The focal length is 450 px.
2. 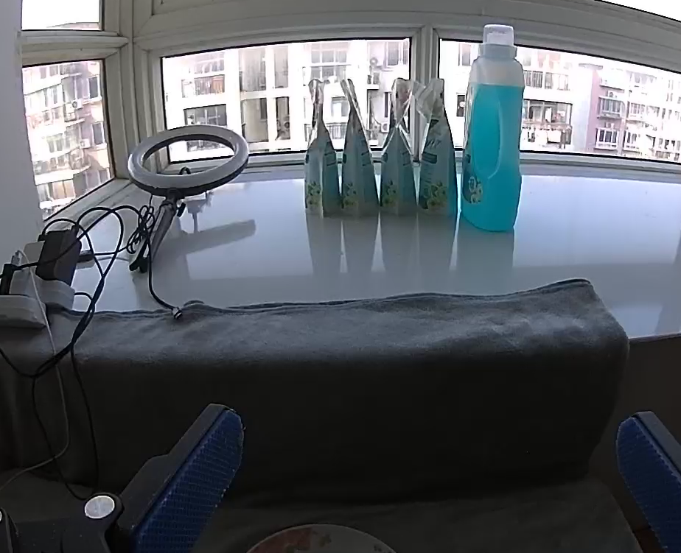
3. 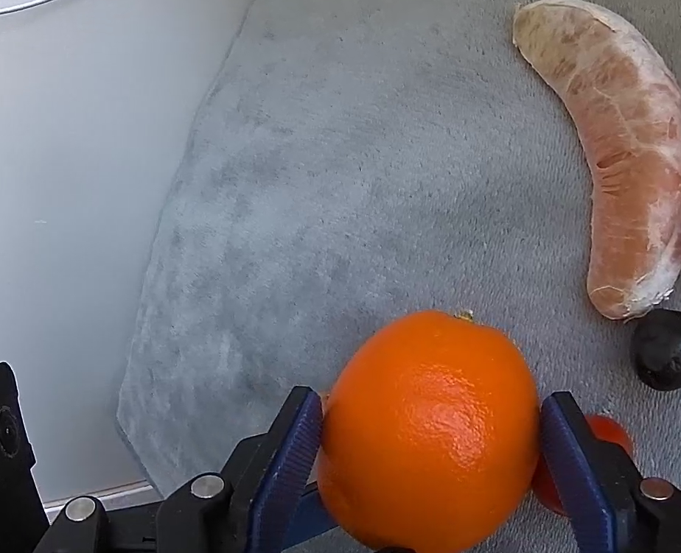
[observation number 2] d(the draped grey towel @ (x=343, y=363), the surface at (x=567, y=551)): 30.2 cm
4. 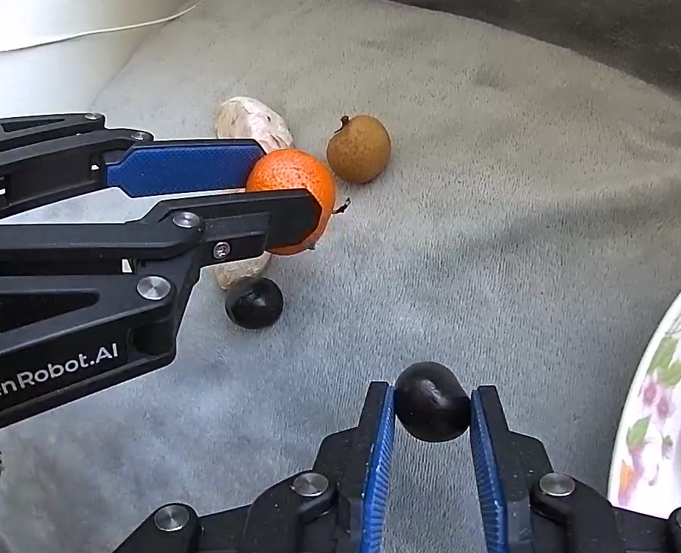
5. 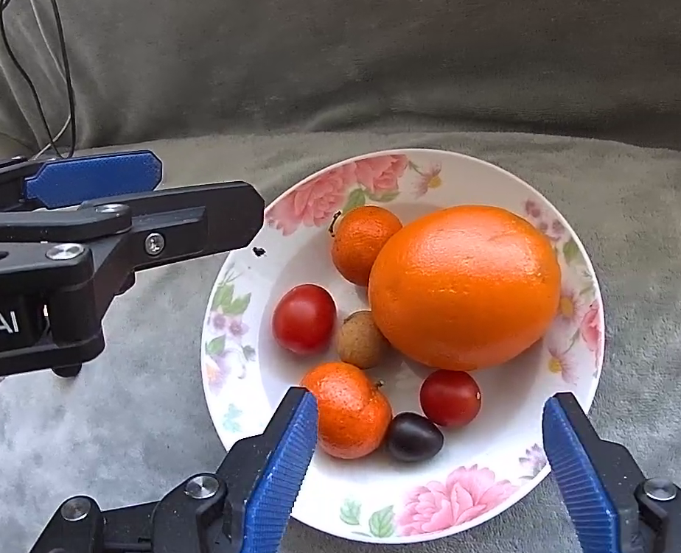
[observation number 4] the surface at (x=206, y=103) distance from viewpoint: 26.4 cm
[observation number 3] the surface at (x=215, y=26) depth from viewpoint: 24.5 cm
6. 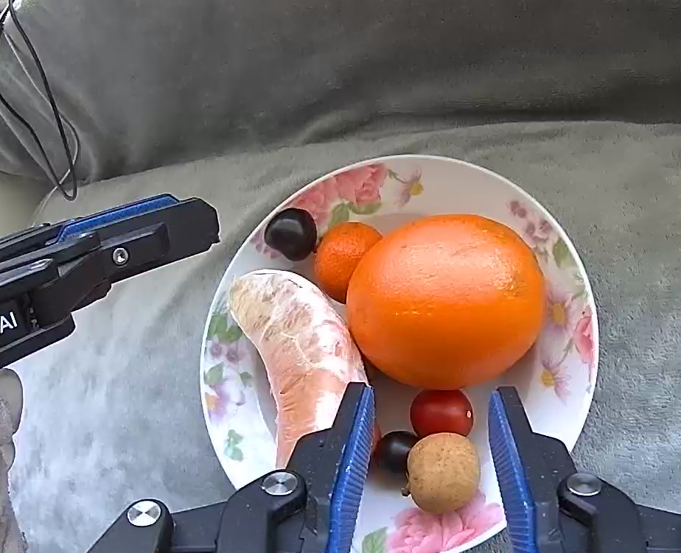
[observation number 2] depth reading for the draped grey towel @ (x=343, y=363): 40.0 cm
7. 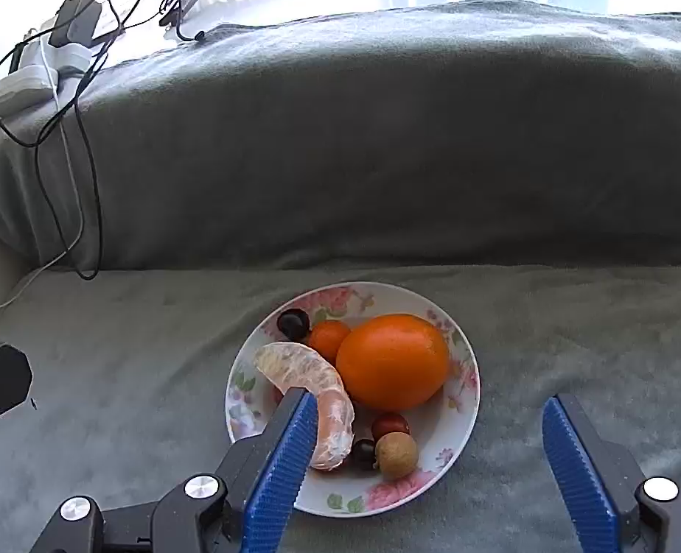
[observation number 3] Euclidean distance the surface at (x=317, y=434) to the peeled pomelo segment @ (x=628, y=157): 11.2 cm
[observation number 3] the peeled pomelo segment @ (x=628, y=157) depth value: 10.3 cm
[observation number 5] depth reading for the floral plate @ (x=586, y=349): 15.6 cm
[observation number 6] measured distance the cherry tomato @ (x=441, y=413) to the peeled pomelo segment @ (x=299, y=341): 6.0 cm
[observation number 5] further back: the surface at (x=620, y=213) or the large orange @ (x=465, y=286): The surface at (x=620, y=213)
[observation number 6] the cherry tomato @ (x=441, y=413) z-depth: 16.6 cm
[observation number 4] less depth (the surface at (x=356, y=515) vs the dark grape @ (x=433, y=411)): The surface at (x=356, y=515)
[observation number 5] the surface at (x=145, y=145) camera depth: 35.1 cm
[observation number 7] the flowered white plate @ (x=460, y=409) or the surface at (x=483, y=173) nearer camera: The flowered white plate @ (x=460, y=409)
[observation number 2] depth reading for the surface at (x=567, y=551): 35.8 cm
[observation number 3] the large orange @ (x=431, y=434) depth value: 9.7 cm
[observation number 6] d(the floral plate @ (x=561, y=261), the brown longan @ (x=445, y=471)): 9.1 cm
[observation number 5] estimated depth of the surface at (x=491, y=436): 16.7 cm
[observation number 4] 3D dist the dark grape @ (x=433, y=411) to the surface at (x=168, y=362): 6.6 cm
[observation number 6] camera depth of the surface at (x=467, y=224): 15.0 cm
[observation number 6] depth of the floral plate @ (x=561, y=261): 16.0 cm
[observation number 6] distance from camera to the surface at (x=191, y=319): 27.4 cm
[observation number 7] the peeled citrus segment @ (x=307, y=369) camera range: 29.1 cm
